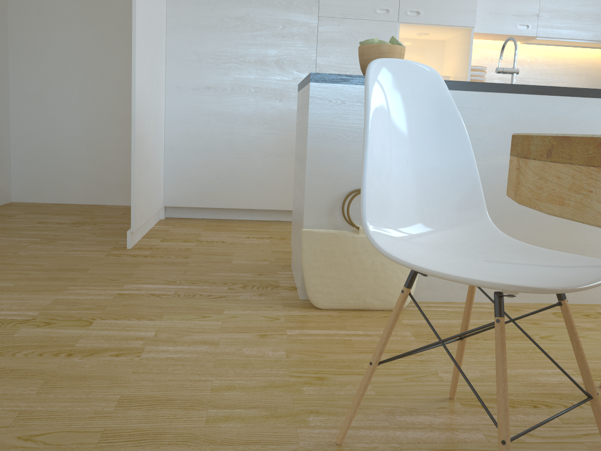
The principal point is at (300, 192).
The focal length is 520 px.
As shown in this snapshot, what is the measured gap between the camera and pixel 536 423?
1.33 metres

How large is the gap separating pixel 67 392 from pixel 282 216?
2.77 metres

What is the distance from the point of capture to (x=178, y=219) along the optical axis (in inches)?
154

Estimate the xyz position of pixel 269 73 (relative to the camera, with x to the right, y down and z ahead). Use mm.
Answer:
(-228, -881, 3849)

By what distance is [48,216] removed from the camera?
150 inches

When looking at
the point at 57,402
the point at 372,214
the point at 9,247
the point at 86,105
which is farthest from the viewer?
the point at 86,105

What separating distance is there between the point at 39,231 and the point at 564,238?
300 centimetres

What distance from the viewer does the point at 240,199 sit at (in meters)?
3.95

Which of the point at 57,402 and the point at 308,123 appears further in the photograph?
the point at 308,123

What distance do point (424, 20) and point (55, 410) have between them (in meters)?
3.54

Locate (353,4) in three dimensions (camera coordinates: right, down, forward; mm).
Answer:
(393, -1391, 3839)

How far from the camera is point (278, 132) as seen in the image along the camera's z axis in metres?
3.91

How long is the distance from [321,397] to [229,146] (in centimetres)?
270

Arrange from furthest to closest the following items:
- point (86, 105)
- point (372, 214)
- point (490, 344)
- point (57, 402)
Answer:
1. point (86, 105)
2. point (490, 344)
3. point (57, 402)
4. point (372, 214)

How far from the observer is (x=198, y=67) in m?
3.80

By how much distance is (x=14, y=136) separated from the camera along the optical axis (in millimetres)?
4319

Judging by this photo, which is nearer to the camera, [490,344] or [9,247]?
[490,344]

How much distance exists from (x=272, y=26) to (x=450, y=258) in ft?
9.92

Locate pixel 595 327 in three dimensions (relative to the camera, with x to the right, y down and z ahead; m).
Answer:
(1.16, 0.53, 2.04)

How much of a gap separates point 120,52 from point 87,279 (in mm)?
2559

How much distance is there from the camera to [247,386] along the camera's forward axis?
145 centimetres

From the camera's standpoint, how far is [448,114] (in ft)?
4.34
